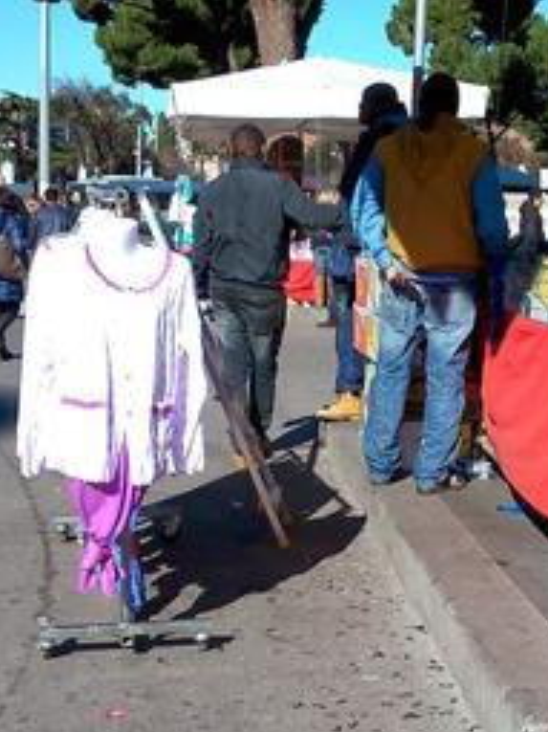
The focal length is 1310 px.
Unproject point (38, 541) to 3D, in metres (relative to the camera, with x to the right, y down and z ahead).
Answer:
(-1.19, 0.89, 6.69)

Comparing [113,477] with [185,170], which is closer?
[113,477]

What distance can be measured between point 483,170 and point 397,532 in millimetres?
1770

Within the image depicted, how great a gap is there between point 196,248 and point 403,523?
1857 mm

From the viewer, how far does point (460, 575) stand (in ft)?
17.3

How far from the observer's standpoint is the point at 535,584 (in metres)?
5.22

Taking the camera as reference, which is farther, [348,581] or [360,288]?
[360,288]

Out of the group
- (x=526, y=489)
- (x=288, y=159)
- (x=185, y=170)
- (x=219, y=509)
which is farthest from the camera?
(x=185, y=170)

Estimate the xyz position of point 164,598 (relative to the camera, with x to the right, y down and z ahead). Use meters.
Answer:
(-0.47, 1.01, 5.67)

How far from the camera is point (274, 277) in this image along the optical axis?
6875mm

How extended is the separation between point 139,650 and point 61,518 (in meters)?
2.01

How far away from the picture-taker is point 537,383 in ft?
19.2

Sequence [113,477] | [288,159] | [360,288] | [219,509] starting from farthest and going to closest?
[288,159] → [360,288] → [219,509] → [113,477]

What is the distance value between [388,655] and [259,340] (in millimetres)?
2426

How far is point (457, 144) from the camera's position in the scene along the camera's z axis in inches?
248

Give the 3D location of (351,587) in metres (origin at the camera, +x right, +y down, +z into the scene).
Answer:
(0.35, 1.00, 5.89)

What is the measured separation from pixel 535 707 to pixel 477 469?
3.53m

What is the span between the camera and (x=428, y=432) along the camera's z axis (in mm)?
6740

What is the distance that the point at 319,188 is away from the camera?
21800mm

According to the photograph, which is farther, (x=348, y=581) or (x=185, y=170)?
(x=185, y=170)

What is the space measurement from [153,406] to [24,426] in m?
0.46

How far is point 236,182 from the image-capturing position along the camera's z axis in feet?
22.5

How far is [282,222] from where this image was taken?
684cm
